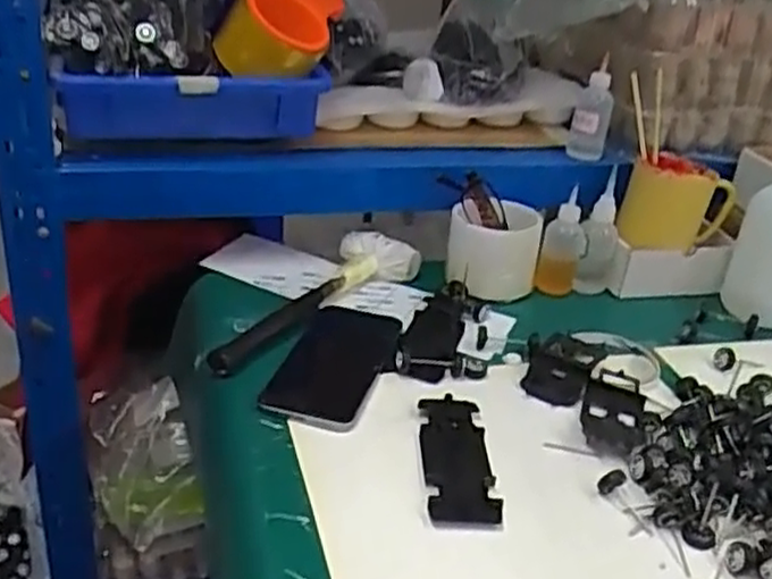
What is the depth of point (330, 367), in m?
0.670
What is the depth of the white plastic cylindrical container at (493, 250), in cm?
80.7
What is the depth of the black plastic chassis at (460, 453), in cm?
58.1
